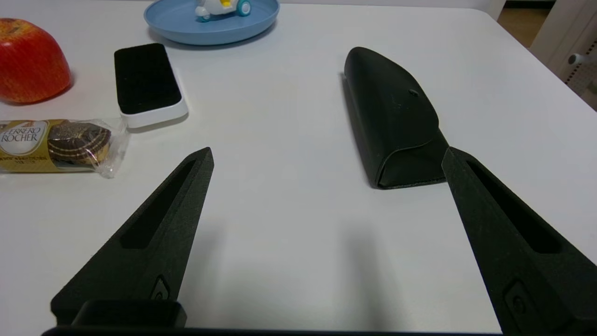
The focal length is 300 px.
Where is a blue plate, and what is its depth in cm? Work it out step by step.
Position in the image: (170, 17)
Edges: (147, 22), (273, 22)
Size in the image = 273 − 147 = 126 px
Physical size ≈ 18.0 cm
Distance = focal length × physical size / size in the image = 300 × 18.0 / 126 = 42.9 cm
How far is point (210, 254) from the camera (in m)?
0.201
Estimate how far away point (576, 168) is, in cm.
25.8
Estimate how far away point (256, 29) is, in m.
0.420
